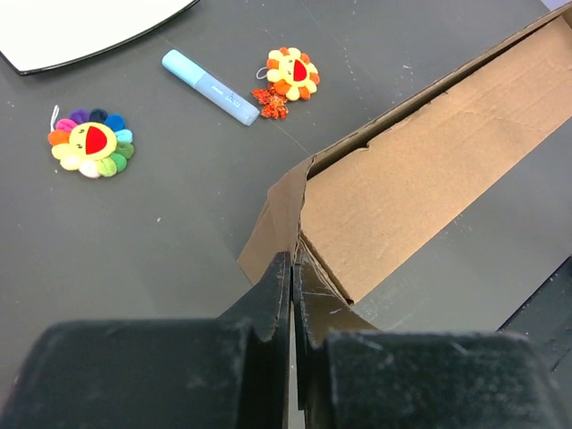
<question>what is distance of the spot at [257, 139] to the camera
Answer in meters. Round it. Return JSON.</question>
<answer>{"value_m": 0.38}</answer>
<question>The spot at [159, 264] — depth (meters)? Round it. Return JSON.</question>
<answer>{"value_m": 0.32}</answer>
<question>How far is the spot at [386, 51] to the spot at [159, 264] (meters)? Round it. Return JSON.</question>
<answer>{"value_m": 0.39}</answer>
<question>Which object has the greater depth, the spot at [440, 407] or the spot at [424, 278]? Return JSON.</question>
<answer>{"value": "spot at [424, 278]"}</answer>
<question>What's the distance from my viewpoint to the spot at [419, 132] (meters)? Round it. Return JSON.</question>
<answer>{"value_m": 0.19}</answer>
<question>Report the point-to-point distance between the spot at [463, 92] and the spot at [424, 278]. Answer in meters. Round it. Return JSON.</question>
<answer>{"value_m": 0.22}</answer>
